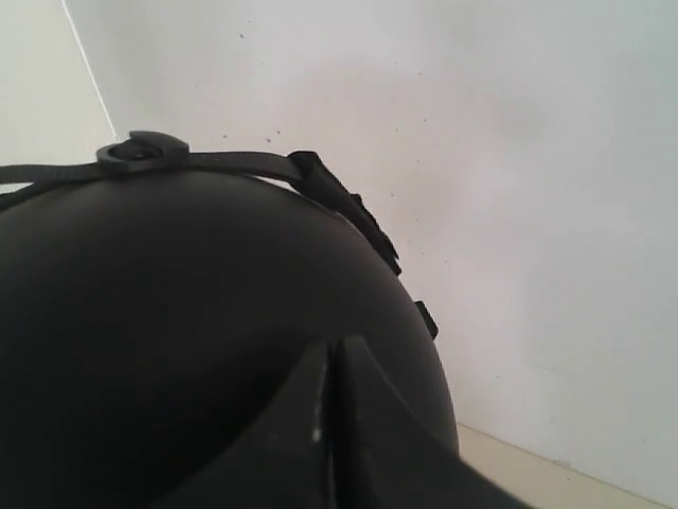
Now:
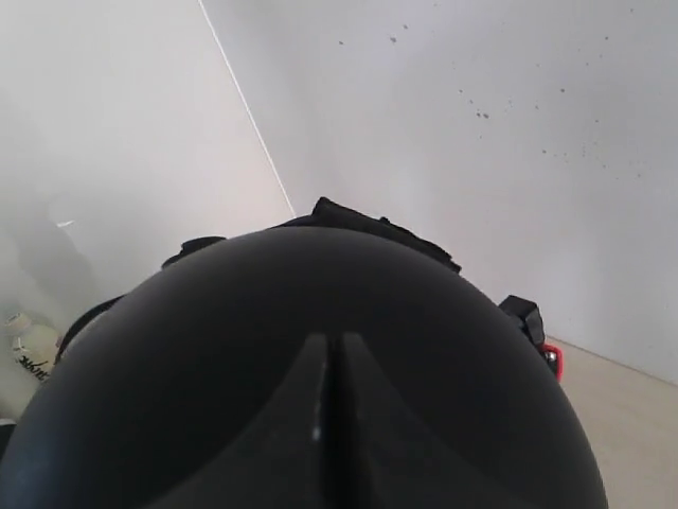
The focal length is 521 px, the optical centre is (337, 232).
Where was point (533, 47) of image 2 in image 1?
[367, 171]
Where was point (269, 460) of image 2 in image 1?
on the gripper
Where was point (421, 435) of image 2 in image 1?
on the gripper
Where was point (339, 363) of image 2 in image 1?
on the gripper
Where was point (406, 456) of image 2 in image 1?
on the gripper
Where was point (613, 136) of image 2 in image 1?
[422, 241]
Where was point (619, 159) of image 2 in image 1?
[426, 258]
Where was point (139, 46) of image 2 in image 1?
[23, 120]
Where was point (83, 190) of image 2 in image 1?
out of view
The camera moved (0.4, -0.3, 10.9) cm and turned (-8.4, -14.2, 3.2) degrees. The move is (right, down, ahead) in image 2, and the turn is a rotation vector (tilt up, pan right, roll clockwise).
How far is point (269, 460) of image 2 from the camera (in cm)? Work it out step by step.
In image 1: it moves with the camera, so can't triangulate
Estimated depth ~ 6.9 cm
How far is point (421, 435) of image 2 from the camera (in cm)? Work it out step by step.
In image 1: it moves with the camera, so can't triangulate
Estimated depth ~ 7.7 cm
